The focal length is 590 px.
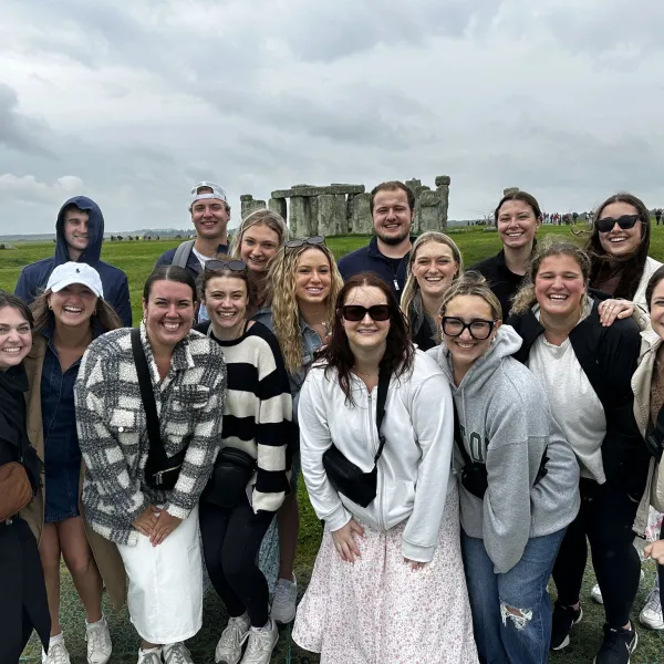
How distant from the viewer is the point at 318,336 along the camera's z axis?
384 cm

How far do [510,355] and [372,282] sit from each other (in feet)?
2.70

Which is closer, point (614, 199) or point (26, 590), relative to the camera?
point (26, 590)

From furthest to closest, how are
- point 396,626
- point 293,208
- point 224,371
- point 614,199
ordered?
point 293,208
point 614,199
point 224,371
point 396,626

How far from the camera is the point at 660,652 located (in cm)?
362

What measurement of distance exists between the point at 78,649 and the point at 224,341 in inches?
85.6

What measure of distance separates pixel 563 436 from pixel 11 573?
2950 mm

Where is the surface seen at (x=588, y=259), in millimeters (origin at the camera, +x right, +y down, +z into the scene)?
(1392, -394, 3223)

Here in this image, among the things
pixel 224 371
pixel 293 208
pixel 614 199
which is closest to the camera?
pixel 224 371

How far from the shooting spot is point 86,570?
11.7 ft

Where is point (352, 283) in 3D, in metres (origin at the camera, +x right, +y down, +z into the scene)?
(0.11, -0.25, 3.10)

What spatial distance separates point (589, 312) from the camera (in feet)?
10.3

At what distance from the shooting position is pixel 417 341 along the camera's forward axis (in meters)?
3.91

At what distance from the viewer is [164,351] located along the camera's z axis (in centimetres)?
336

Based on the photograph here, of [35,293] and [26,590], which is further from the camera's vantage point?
[35,293]

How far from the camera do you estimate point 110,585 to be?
360cm

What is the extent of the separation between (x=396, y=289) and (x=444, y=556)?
7.38 feet

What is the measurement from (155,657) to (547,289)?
9.94 ft

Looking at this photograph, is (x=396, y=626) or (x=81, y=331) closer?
(x=396, y=626)

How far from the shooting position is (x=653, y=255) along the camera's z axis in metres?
15.4

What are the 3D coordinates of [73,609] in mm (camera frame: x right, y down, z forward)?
(-1790, 1921, 4109)

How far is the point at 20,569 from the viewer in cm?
312

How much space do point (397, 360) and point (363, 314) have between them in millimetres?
293
